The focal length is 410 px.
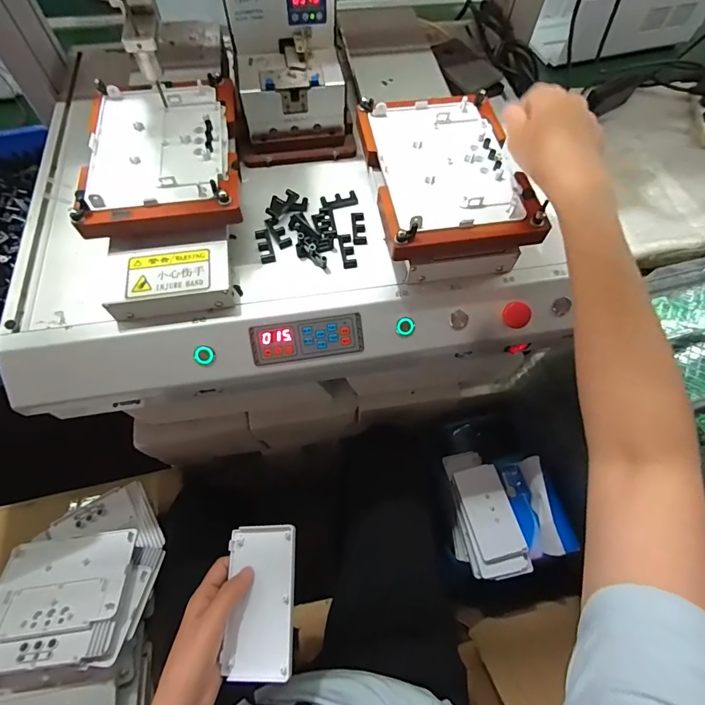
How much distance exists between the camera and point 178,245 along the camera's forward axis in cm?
42.9

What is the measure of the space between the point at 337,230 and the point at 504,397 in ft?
1.761

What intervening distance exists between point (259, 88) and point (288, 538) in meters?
0.501

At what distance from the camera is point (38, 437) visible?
3.161 feet

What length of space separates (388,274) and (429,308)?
5.8cm

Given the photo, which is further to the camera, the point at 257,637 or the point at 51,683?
the point at 51,683

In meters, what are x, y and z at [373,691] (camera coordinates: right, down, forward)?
(0.023, 0.375, 0.458)

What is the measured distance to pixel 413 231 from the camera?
1.270 feet

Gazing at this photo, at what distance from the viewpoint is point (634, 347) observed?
12.07 inches

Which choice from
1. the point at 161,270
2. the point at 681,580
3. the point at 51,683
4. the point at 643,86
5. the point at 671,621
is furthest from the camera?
the point at 643,86

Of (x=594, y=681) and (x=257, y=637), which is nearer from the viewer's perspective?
(x=594, y=681)

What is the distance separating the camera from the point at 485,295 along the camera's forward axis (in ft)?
1.483

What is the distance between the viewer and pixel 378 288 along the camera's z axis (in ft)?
1.457

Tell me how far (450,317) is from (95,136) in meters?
0.431

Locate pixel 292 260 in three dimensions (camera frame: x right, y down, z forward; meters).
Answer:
(-0.066, -0.102, 0.457)

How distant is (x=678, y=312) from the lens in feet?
1.848

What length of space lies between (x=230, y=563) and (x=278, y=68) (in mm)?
568

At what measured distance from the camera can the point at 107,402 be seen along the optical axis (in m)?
0.458

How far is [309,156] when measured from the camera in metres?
0.527

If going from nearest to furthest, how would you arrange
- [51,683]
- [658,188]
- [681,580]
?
1. [681,580]
2. [51,683]
3. [658,188]

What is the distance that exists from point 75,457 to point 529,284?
1178 millimetres

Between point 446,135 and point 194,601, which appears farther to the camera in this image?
point 446,135

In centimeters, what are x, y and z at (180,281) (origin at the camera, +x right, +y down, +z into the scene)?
(-16.9, -7.0, 40.3)
